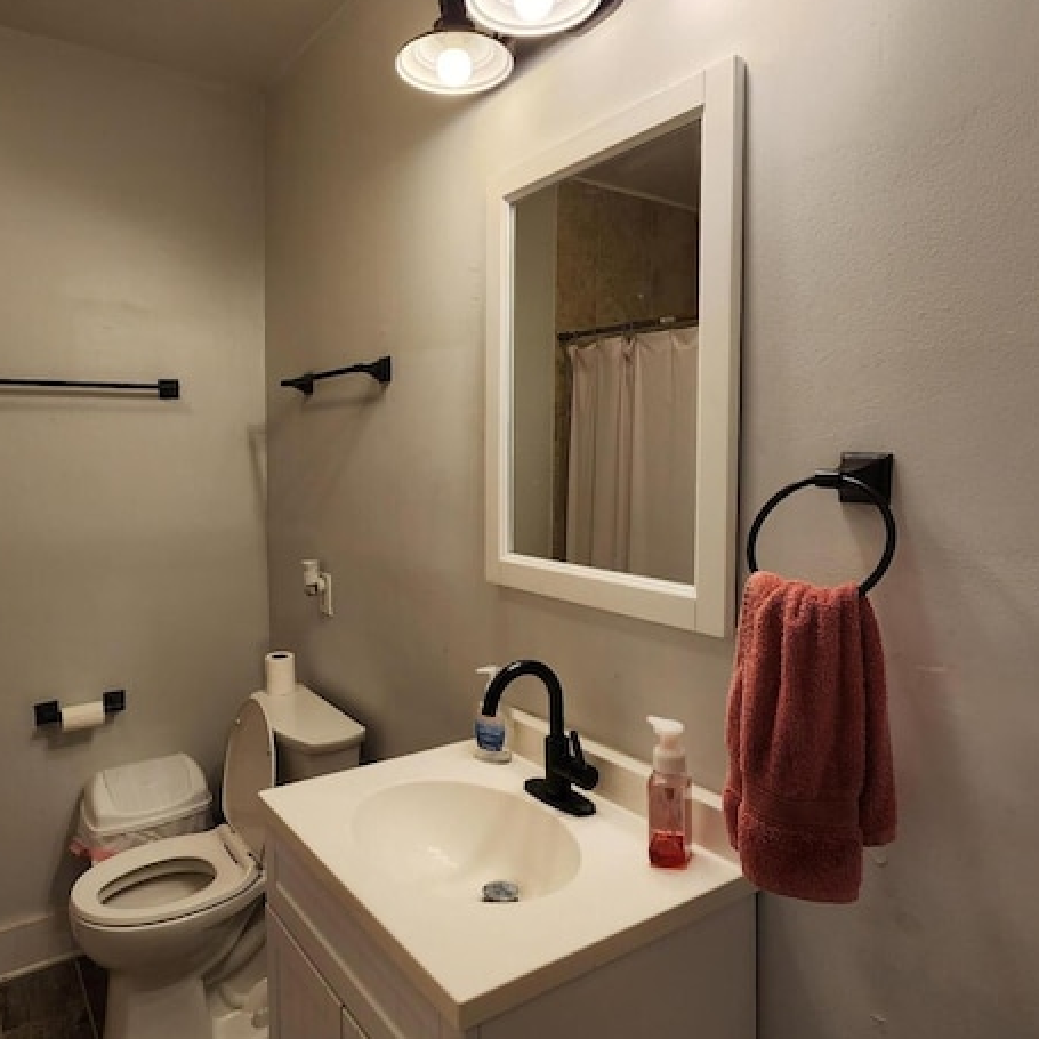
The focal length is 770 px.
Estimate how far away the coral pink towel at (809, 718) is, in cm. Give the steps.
Edge pixels: (811, 585), (811, 903)
True size ≈ 34.3 cm
Size in the image = 903 − 585 = 318 px
Distance = focal length × true size ÷ size in the image = 770 × 34.3 ÷ 318 = 83.1 cm
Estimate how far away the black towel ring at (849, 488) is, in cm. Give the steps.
Edge pixels: (747, 531), (898, 531)
True size ≈ 17.5 cm
Size in the image = 898 − 747 = 151 px
Distance = focal length × true size ÷ size in the image = 770 × 17.5 ÷ 151 = 89.2 cm
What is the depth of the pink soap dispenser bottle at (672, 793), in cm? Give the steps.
Edge pixels: (669, 719), (669, 870)
True size ≈ 20.5 cm
Size in the image = 870 − 719 = 151 px
Distance = focal length × true size ÷ size in the image = 770 × 20.5 ÷ 151 = 104.5 cm
